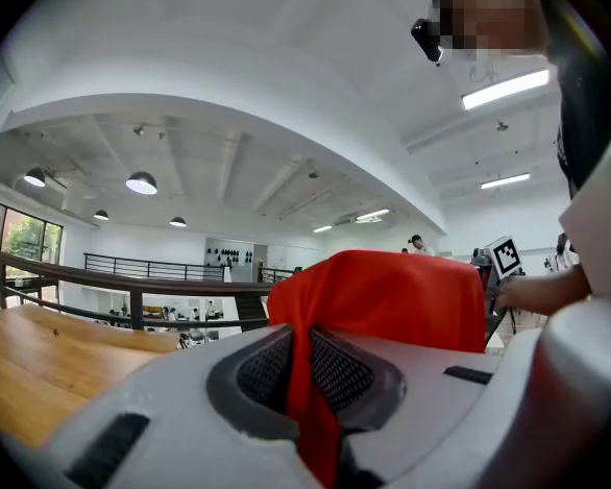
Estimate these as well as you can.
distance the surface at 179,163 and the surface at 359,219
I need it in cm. 604.9 centimetres
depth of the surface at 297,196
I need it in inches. 221.7 inches
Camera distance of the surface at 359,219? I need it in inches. 217.8 inches
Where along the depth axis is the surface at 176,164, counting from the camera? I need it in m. 3.362 metres
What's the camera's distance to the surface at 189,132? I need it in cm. 252.2 centimetres
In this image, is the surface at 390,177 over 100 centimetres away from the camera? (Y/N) Y
